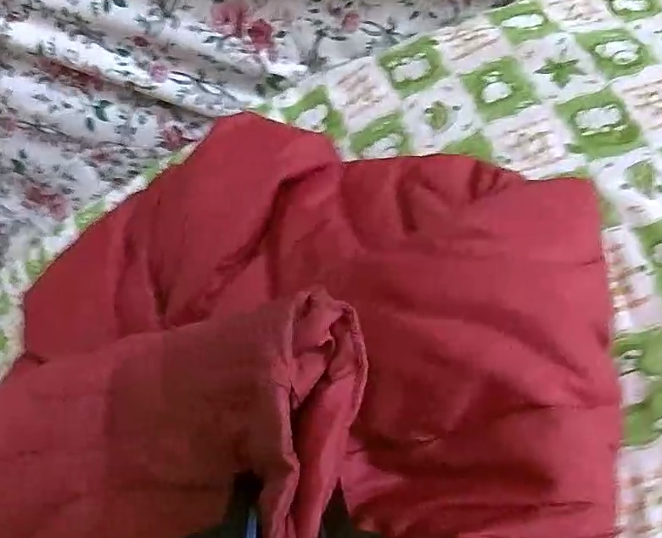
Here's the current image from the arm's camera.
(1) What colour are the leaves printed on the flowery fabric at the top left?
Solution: The leaves are a dark green.
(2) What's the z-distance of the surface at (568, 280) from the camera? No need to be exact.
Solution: The depth is 159 mm.
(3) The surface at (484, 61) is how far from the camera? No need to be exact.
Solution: It's 297 mm away.
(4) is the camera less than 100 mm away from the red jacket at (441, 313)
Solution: No
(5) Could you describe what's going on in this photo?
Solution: A puffy padded garment, partly folded, lies on top of patterned fabrics. Dark gripper tips at the bottom edge are beside a folded part of it. One fabric underneath has a checked print, and another behind it has a floral print.
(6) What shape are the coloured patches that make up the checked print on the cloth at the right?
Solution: They are roughly square.
